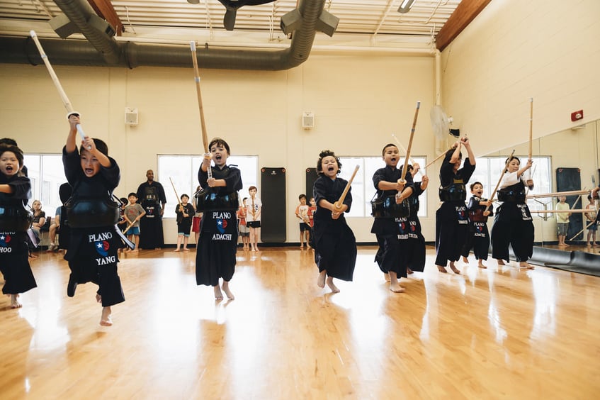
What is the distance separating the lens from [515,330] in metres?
2.39

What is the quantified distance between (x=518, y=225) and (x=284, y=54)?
6.43 metres

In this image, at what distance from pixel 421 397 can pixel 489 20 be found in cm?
881

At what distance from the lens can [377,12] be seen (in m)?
9.08

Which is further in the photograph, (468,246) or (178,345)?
(468,246)

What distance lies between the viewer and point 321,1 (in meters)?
6.80

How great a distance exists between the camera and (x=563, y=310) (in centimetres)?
296

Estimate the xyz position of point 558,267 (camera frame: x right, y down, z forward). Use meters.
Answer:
(3.69, 0.97, 5.34)

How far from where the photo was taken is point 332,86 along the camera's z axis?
1019 cm

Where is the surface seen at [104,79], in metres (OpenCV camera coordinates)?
(-5.07, -3.11, 9.70)

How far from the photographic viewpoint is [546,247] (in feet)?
20.4

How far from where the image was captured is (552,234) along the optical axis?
243 inches

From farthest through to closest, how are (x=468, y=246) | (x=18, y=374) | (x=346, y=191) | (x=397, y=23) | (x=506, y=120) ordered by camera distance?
1. (x=397, y=23)
2. (x=506, y=120)
3. (x=468, y=246)
4. (x=346, y=191)
5. (x=18, y=374)

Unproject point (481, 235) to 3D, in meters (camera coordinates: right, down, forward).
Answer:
(2.72, 0.53, 5.62)

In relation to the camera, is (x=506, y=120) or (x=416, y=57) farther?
(x=416, y=57)

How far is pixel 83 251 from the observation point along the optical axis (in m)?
2.51

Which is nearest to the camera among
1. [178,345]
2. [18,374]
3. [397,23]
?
[18,374]

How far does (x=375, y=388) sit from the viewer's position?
158cm

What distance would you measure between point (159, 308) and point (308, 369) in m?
1.76

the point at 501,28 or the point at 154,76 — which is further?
the point at 154,76

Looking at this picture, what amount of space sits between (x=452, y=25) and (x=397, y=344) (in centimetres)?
944

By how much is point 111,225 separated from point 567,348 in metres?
2.90

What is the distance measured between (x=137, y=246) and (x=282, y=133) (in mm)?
4694
